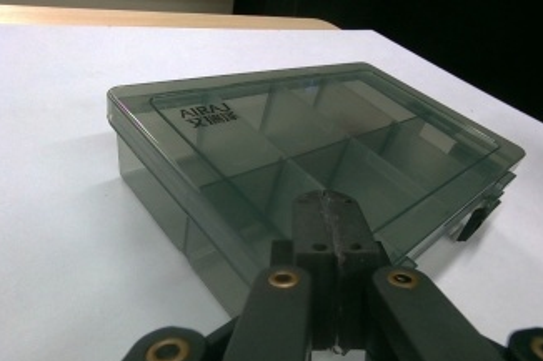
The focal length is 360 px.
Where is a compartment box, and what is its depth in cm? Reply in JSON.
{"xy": [237, 142], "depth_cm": 16.2}
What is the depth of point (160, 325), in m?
0.133
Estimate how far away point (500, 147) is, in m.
0.215
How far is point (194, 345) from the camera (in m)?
0.056
